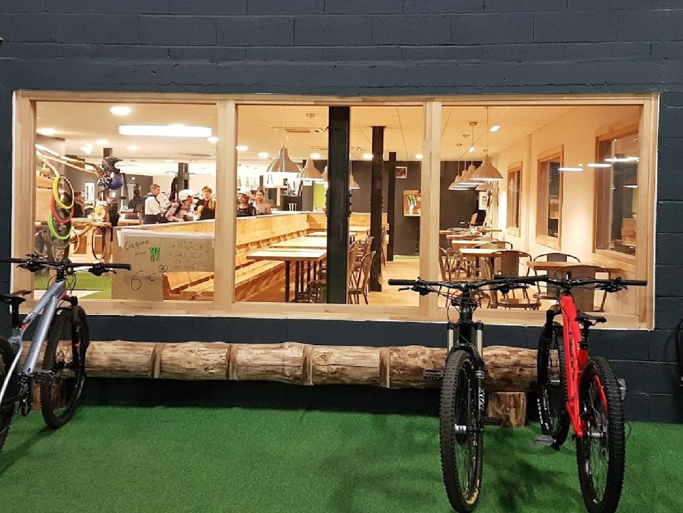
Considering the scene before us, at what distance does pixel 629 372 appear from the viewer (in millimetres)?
4241

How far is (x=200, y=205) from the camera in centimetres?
857

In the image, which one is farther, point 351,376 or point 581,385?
point 351,376

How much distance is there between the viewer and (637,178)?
174 inches

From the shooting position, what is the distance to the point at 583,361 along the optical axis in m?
3.09

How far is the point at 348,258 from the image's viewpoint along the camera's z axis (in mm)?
5523

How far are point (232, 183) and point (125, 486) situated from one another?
210 cm

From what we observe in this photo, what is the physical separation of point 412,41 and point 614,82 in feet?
4.32

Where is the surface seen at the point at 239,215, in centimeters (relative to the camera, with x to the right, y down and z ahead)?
(-125, -50, 838)

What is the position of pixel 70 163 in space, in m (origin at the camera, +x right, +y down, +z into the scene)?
(-4.07, -1.39, 10.42)

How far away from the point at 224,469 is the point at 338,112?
8.87ft

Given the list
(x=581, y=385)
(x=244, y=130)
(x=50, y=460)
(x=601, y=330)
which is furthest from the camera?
(x=244, y=130)

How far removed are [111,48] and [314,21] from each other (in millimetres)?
1366

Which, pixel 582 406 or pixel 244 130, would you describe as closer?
pixel 582 406

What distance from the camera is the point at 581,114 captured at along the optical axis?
7.30 meters

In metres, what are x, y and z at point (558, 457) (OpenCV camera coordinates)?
(1.18, 1.09, 3.60)

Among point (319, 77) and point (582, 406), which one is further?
point (319, 77)

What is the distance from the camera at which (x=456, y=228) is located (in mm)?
14429

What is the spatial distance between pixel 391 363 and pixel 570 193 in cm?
517

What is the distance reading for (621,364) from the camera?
4.25 metres

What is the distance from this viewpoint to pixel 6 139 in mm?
4646

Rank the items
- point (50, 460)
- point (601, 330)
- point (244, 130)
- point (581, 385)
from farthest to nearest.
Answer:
point (244, 130) → point (601, 330) → point (50, 460) → point (581, 385)

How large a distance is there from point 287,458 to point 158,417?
1.11m
